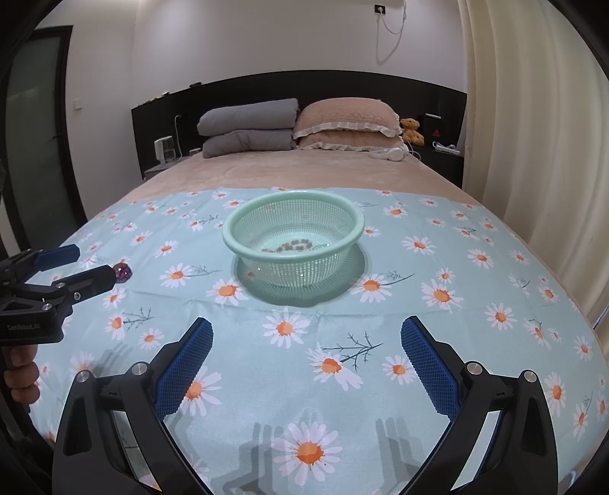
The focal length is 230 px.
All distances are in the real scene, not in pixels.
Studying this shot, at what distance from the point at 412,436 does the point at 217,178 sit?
0.942 metres

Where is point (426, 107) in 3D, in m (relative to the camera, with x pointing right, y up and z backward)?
(0.964, 1.140, -1.385)

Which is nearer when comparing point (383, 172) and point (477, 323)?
point (477, 323)

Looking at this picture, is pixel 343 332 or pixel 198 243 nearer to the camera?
pixel 343 332

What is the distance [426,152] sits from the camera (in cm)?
133.1

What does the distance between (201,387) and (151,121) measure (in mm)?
2349

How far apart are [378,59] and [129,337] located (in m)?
2.059

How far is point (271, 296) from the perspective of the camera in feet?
1.016

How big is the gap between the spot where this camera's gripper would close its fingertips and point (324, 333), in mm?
144

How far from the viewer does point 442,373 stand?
0.201 feet

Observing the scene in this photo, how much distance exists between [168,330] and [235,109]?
4.621ft

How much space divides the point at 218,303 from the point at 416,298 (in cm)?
26.7

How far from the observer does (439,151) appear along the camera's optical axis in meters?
1.321

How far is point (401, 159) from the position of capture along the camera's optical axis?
105.7 cm

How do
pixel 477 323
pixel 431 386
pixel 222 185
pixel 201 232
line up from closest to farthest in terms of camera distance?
pixel 431 386 → pixel 477 323 → pixel 201 232 → pixel 222 185

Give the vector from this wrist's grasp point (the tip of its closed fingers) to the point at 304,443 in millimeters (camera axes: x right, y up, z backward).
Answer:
(0, -126, -23)

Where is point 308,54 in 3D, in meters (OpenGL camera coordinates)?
(0.039, 1.510, -1.301)

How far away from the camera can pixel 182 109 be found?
1533 millimetres

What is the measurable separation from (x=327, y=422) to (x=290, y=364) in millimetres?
76

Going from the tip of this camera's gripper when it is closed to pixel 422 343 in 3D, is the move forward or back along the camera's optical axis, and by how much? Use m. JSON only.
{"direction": "back", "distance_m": 0.050}

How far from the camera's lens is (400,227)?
45.6cm

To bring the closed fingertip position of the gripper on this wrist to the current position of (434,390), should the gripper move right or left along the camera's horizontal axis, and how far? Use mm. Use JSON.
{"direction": "right", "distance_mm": 46}

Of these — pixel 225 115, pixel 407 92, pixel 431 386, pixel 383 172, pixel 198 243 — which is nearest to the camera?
pixel 431 386

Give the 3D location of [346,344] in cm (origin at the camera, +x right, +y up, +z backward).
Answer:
(4.8, -10.2, -24.6)

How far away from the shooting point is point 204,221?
488mm

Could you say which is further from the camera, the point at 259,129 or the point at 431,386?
the point at 259,129

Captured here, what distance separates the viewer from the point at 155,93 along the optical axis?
1.457 meters
